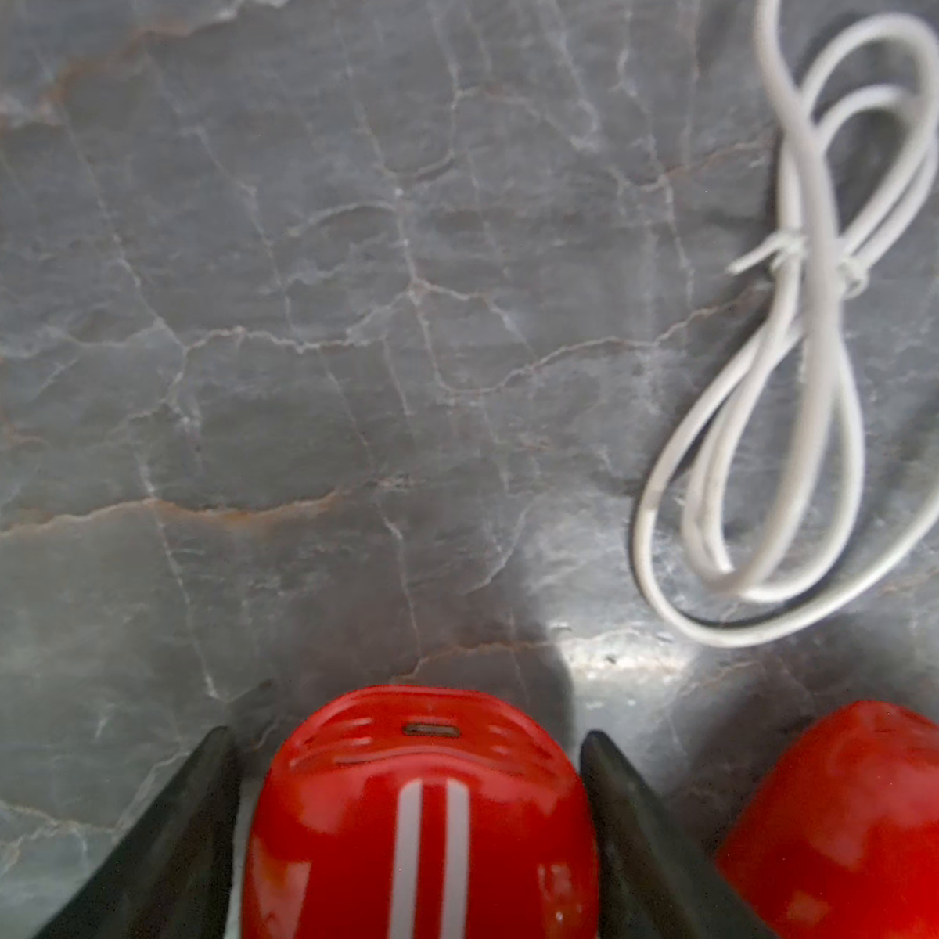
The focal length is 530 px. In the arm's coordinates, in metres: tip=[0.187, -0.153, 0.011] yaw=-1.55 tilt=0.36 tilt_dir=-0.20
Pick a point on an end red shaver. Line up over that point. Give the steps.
End red shaver: at (421, 830)
Spot straight below the gripper: (413, 760)
Gap right in the image ≈ -0.001 m
Gap up in the image ≈ 0.008 m, ignoring height (the point only appears below the landing spot because of the viewpoint)
Image right, in the arm's axes = (cos(yaw), sin(yaw)) = (cos(-1.55), sin(-1.55)) = (0.021, -1.000)
Image up, in the arm's axes = (-sin(yaw), cos(yaw)) = (1.000, 0.021)
Move = gap right × image right + gap up × image up = -0.001 × (0.021, -1.000) + 0.008 × (1.000, 0.021) = (0.008, 0.001) m
Goal = tip + move = (0.187, -0.153) + (0.008, 0.001) = (0.195, -0.152) m
Length of the move = √(0.008² + 0.001²) = 0.008 m
Lined up already (within 0.02 m)? 0.008 < 0.02, so yes
